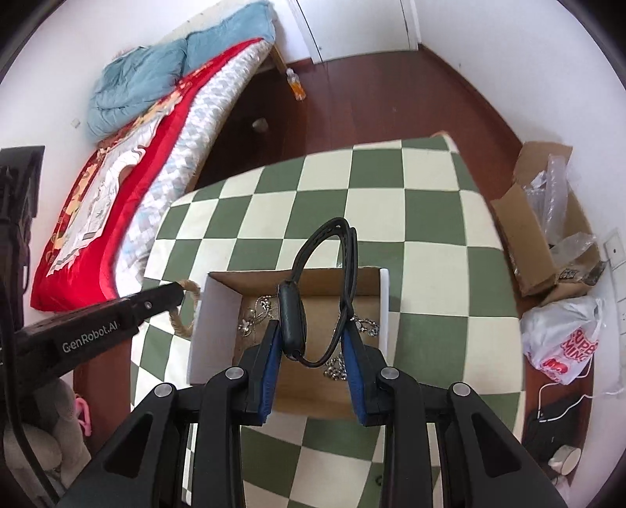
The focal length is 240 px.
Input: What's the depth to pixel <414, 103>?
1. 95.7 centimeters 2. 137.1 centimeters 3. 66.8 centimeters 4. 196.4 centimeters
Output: 1
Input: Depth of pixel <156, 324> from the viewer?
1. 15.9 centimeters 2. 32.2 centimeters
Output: 2
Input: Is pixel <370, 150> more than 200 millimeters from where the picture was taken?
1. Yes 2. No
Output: 1
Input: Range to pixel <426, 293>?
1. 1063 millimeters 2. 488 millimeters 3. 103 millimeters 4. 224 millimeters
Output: 4
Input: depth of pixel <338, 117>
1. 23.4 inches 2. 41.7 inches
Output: 2
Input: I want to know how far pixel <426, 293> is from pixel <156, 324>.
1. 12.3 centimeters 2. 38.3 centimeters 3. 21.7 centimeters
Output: 2
